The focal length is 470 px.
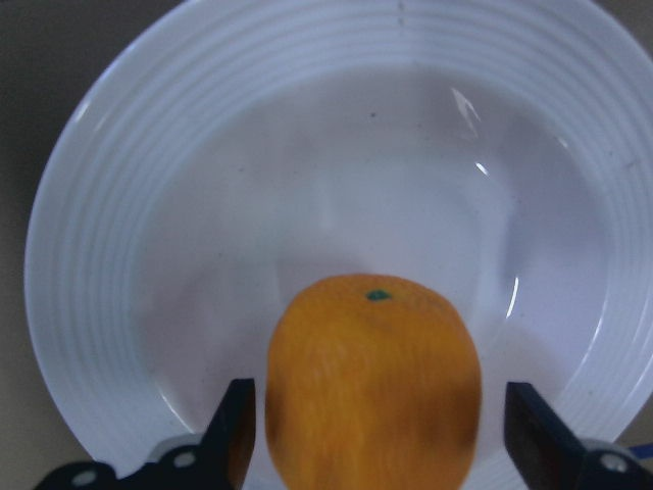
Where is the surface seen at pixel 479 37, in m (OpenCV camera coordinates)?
(0.040, -0.056, 0.127)

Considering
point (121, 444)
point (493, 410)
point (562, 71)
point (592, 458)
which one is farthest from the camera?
point (493, 410)

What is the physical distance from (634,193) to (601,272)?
3.0 cm

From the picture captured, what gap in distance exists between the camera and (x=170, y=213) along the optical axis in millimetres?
141

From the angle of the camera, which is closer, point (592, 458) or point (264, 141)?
point (592, 458)

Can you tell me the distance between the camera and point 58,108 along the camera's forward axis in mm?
152

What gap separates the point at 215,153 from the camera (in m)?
0.135

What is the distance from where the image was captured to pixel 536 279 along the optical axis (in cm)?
17.7

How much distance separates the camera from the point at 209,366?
0.172 metres

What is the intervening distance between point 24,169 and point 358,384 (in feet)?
0.427

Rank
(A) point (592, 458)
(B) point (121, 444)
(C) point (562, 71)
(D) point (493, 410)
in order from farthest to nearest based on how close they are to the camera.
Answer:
1. (D) point (493, 410)
2. (B) point (121, 444)
3. (C) point (562, 71)
4. (A) point (592, 458)

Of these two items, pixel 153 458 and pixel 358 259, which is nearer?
pixel 153 458

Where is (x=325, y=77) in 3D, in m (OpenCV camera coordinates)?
(-0.001, -0.046, 0.128)

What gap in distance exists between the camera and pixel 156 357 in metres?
0.159

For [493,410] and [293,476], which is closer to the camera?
[293,476]

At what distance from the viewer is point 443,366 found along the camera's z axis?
15.0 centimetres

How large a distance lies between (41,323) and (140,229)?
0.136 ft

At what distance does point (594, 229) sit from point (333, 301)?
0.091m

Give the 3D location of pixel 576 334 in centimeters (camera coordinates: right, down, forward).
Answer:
(9.3, 3.3, 17.8)

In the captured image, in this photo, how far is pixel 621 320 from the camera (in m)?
0.171

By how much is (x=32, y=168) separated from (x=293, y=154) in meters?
0.089

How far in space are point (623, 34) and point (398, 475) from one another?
13.9cm

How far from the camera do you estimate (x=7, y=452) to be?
7.82 inches
